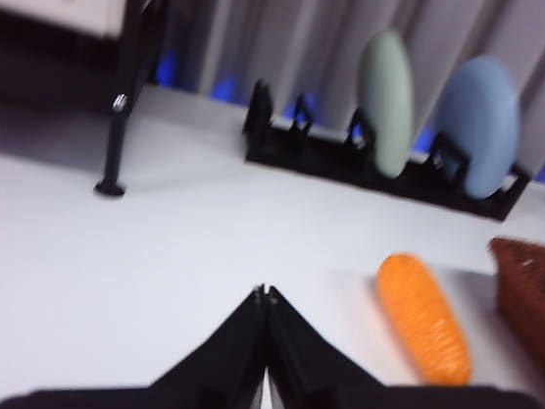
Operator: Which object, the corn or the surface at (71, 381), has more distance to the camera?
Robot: the corn
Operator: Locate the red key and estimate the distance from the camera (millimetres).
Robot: I don't see any red key in this image.
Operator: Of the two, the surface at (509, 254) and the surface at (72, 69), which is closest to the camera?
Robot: the surface at (72, 69)
